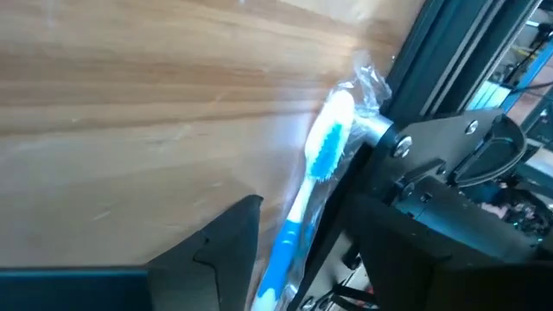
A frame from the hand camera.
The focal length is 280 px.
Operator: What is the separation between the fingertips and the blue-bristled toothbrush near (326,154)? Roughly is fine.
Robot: 2 centimetres
